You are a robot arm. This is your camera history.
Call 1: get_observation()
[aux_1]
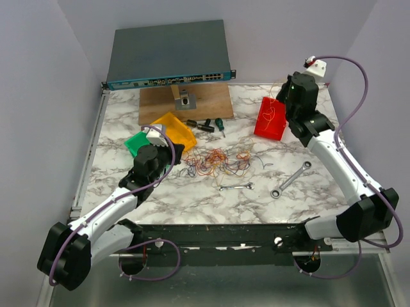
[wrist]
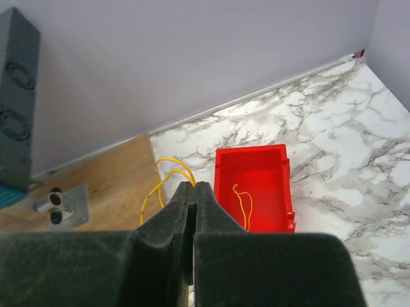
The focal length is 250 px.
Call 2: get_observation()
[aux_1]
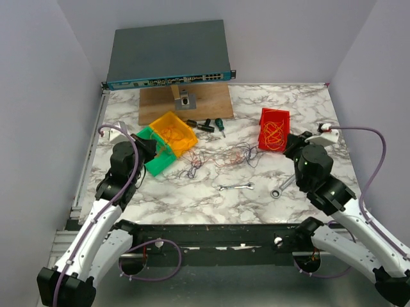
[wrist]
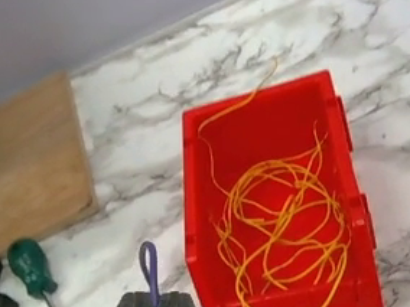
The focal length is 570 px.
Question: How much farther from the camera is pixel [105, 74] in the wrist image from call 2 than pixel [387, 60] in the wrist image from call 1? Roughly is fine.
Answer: 158 mm.

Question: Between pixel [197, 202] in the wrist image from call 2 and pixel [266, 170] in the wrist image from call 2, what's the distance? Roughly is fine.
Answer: 100 mm.

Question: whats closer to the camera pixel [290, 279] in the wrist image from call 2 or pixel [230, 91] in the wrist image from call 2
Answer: Pixel [290, 279] in the wrist image from call 2.

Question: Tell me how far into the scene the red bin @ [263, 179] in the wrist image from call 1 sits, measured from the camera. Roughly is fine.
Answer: 479 mm.

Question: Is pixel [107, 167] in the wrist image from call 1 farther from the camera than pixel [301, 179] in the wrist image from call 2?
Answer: Yes.

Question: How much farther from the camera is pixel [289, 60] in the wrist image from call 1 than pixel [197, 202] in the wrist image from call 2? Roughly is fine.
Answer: 132 mm.

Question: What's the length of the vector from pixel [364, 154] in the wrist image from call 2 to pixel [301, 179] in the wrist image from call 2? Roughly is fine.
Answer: 56 mm.

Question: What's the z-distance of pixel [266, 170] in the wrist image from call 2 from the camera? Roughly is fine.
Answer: 491 mm.

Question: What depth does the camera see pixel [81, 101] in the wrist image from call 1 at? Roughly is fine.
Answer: 504 mm.

